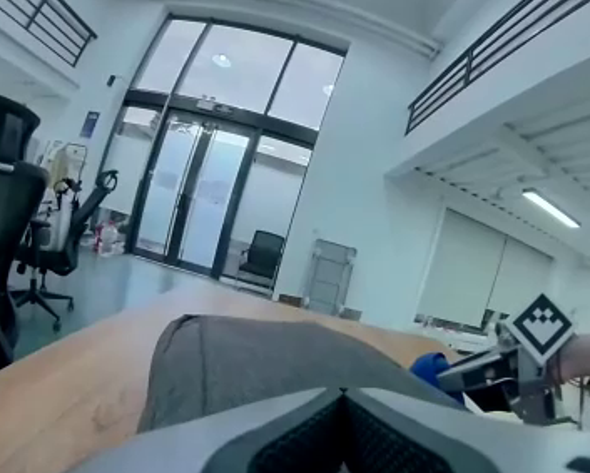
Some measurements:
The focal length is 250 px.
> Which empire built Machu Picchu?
The Inca Empire.
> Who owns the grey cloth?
Can't tell from the photo.
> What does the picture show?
A tilted view of a bright, high-ceilinged room with a grey cloth on a wooden table, office chairs, glass double doors and a gripper with a black and white marker.
> Give the depth of the point at (241,355) relative to the camera. Measure in meters.
0.22 m
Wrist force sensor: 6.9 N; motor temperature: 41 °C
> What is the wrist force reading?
The wrist force sensor reads 6.9 N.
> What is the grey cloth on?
A wooden table.
